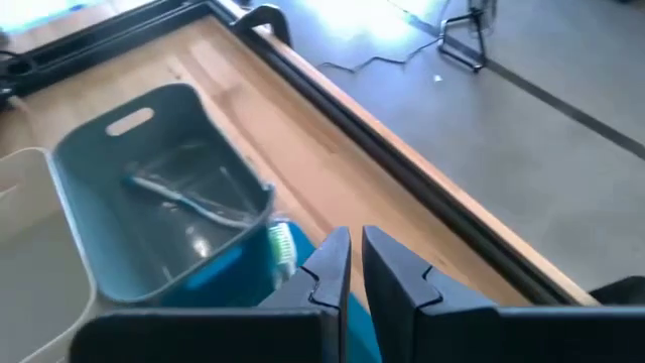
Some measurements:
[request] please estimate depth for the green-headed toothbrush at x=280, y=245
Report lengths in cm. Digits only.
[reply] 24.4
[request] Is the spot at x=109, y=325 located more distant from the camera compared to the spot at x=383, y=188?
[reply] nope
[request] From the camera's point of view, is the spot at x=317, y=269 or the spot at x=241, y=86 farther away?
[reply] spot at x=241, y=86
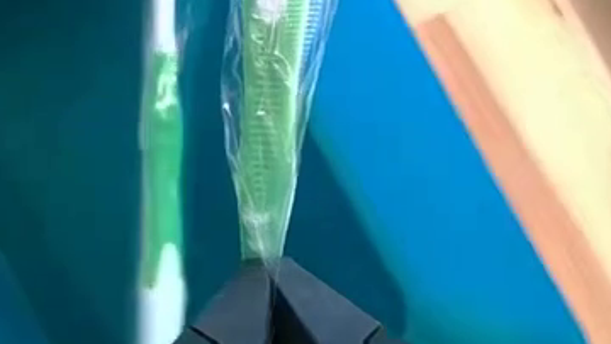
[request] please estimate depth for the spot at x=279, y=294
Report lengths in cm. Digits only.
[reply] 8.7
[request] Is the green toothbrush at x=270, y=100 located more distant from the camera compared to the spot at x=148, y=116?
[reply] nope
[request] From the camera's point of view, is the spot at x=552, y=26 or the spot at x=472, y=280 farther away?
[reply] spot at x=552, y=26
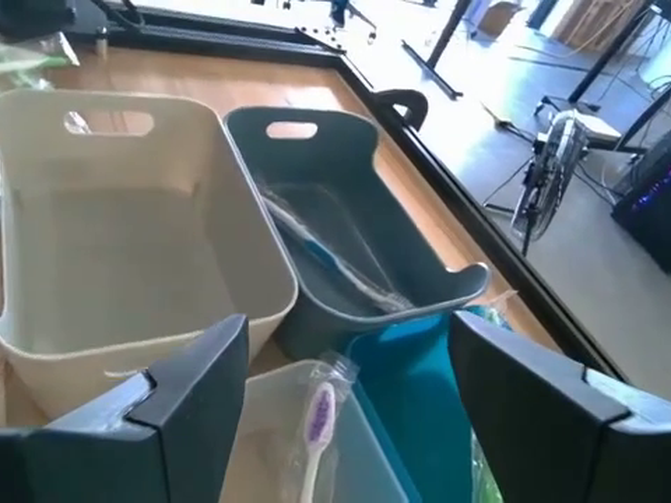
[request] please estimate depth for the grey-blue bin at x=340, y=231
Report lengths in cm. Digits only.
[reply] 40.0
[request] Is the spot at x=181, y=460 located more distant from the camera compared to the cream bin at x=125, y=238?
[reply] nope
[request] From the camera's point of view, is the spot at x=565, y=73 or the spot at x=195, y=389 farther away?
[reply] spot at x=565, y=73
